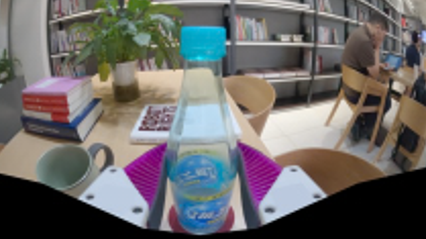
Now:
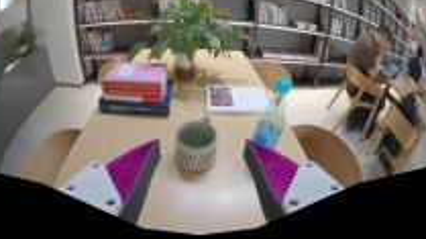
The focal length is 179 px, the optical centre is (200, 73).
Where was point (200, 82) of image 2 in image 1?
[142, 103]
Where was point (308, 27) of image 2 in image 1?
[293, 39]
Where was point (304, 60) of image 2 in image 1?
[293, 76]
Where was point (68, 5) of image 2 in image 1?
[41, 33]
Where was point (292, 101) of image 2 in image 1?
[284, 123]
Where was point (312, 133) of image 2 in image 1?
[314, 160]
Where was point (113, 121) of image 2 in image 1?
[29, 142]
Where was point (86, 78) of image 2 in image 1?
hidden
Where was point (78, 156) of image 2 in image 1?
out of view
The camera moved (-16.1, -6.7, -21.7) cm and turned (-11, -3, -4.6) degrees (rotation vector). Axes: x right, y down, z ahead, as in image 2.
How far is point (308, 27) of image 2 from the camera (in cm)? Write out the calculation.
Same point in image 1: (293, 39)
Lens distortion: too large to triangulate
Estimated depth ≈ 191.2 cm
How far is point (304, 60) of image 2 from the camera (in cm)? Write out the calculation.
Same point in image 1: (293, 76)
Lens distortion: too large to triangulate
Estimated depth ≈ 203.5 cm
